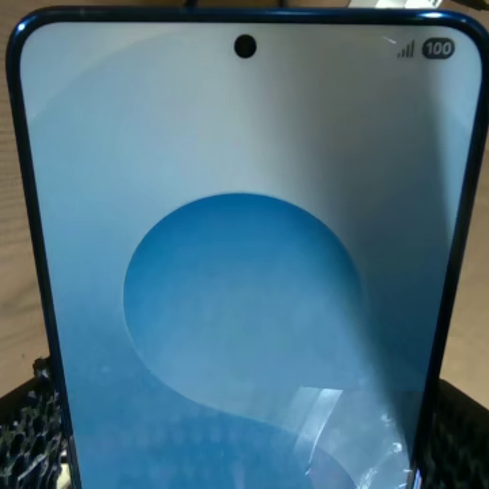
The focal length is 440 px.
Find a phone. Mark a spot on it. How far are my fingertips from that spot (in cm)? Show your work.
Where the fingertips would meet: at (240, 401), depth ≈ 9.5 cm
Phone: at (251, 140), depth ≈ 6.7 cm
Ahead = object depth - fingertip depth = 6.7 - 9.5 = -2.8 cm
Right of the fingertips ≈ 0.2 cm
Down from the fingertips ≈ -5.0 cm
Total distance = sqrt(ahead^2 + right^2 + down^2) = sqrt((-2.8)^2 + 0.2^2 + (-5.0)^2) = 5.7 cm
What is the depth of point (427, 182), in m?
0.067
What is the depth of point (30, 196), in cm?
7.0
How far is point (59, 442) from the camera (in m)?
0.090
